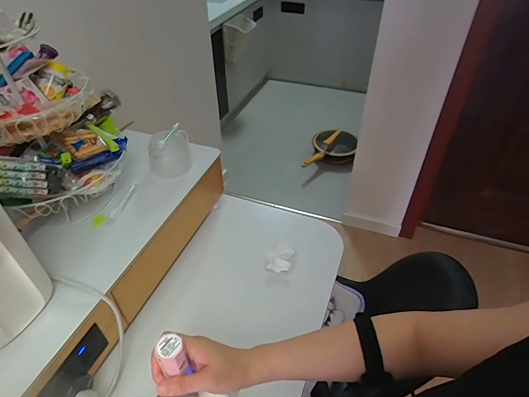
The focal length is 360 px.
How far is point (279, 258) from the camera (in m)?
0.815
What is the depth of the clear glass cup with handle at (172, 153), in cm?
82.6
